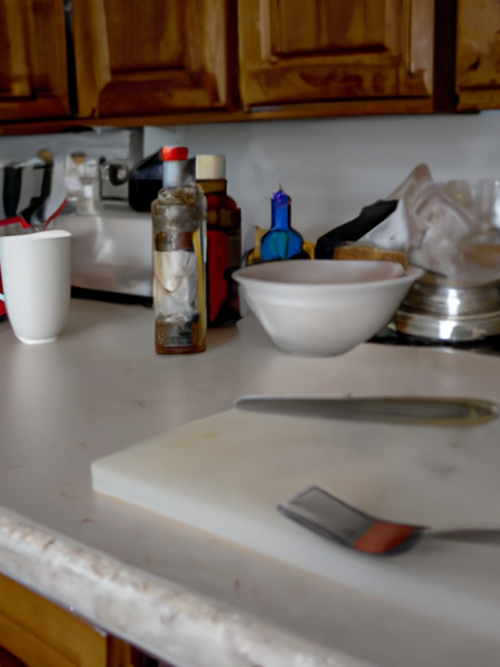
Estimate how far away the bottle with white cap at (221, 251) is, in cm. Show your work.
Opposite edges: (214, 154), (229, 322)
Real size across the line of sight ≈ 23.7 cm
Apparent size = √((229 − 214)² + (322 − 154)²) = 169 px
Focal length ≈ 700 px
Depth = focal length × real size / apparent size = 700 × 23.7 / 169 = 98.2 cm
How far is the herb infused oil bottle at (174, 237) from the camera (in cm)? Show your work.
Opposite edges: (178, 146), (178, 354)
Real size across the line of sight ≈ 25.2 cm
Apparent size = 354 − 146 = 208 px
Depth = focal length × real size / apparent size = 700 × 25.2 / 208 = 84.8 cm
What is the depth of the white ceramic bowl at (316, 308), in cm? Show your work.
Opposite edges: (232, 275), (421, 275)
Real size across the line of sight ≈ 22.8 cm
Apparent size = 421 − 232 = 189 px
Depth = focal length × real size / apparent size = 700 × 22.8 / 189 = 84.4 cm
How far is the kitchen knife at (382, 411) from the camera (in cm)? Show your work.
Opposite edges: (235, 403), (497, 413)
Real size across the line of sight ≈ 23.6 cm
Apparent size = √((497 − 235)² + (413 − 403)²) = 262 px
Depth = focal length × real size / apparent size = 700 × 23.6 / 262 = 63.1 cm
